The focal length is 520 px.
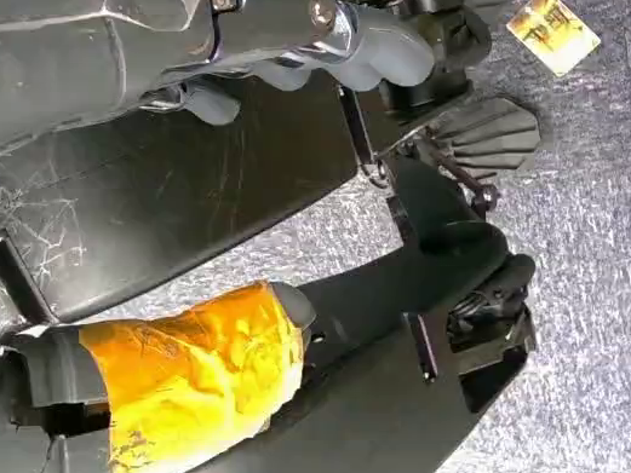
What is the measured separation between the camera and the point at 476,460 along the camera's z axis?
0.796 metres

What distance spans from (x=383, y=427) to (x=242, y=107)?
0.150 metres

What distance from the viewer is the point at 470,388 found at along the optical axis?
275 mm

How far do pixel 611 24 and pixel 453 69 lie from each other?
1.077 ft

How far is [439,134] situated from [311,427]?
0.434m

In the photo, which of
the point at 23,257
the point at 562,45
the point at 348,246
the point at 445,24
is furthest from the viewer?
the point at 348,246

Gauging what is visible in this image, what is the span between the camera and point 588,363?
0.632 metres

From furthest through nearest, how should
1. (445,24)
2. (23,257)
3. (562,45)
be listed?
1. (562,45)
2. (445,24)
3. (23,257)

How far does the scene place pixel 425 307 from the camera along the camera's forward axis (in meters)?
0.249

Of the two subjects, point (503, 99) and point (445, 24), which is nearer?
point (445, 24)

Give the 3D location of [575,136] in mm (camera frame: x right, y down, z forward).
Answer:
(263, -102, 527)

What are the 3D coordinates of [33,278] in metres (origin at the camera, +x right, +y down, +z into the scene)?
(-0.088, 0.013, 0.159)

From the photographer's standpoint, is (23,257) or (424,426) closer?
(23,257)

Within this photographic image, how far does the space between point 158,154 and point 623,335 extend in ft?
1.979

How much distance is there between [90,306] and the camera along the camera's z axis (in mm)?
166

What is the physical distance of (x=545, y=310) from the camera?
24.72 inches

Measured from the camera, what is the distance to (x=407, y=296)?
0.261m

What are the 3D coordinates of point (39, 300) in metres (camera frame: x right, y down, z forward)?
(-0.087, 0.020, 0.161)

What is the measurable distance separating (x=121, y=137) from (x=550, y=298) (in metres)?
0.580

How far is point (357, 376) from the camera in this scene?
0.222 m

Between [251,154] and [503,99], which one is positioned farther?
[503,99]

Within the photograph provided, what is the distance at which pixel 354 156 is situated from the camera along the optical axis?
21.2cm

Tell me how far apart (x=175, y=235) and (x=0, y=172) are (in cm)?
5.4
